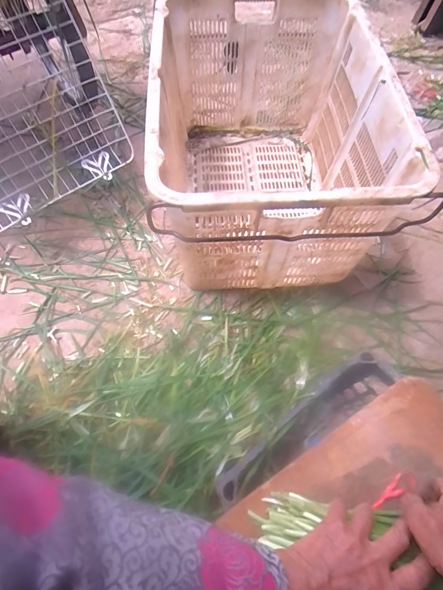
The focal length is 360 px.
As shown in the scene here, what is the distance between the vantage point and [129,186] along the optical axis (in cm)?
107.6

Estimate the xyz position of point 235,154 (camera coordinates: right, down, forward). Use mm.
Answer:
(44, -452, 1142)

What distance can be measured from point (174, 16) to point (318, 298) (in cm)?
80.4

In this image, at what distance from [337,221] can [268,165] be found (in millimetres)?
553

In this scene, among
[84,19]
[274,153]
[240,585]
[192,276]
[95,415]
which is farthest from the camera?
[84,19]

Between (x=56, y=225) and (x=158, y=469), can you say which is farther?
(x=56, y=225)

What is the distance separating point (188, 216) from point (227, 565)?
0.478 meters

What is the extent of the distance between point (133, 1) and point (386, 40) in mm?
1217

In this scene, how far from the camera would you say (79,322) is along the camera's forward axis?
86.1 cm

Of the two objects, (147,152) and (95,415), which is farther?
(95,415)

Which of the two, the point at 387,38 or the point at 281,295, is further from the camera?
the point at 387,38

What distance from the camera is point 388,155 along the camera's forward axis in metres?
0.720

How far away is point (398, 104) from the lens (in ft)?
2.218

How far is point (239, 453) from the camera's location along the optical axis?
0.631 m

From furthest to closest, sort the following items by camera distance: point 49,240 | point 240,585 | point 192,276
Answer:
point 49,240, point 192,276, point 240,585

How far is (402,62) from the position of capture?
1.445 m

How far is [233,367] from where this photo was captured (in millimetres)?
771

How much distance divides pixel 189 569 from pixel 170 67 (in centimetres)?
99.3

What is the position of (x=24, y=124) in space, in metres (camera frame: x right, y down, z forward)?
(-0.460, -0.399, 0.823)

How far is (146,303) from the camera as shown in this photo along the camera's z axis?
882 mm

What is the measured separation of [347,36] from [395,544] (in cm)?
104.9

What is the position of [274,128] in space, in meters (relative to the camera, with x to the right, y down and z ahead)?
(0.177, -0.561, 1.201)

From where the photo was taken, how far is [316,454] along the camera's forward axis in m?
0.464
